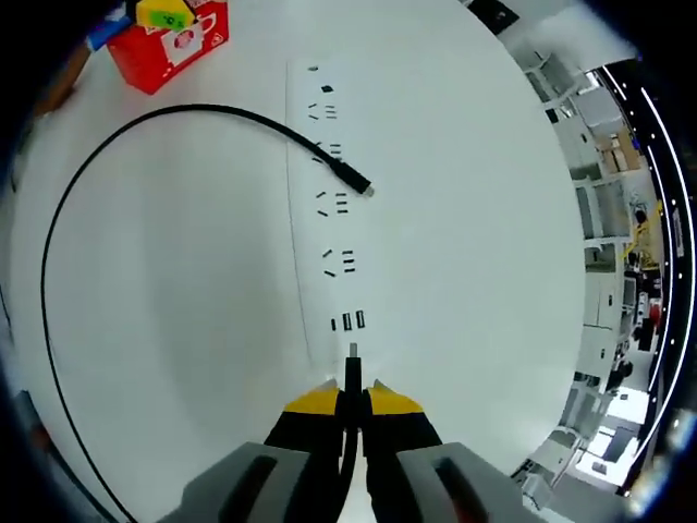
true distance the white power strip at pixel column 316, row 218 to the USB ports at pixel column 347, row 321 (inches) = 2.9
true distance pixel column 305, row 286 to pixel column 166, row 245 (inches) = 4.2
true distance pixel column 464, row 440 to pixel column 404, row 259 (inches) = 9.6
true distance pixel column 289, row 221 to pixel column 235, row 362 (inches) = 4.1
the USB ports at pixel column 347, row 321 depth (inches) = 6.3
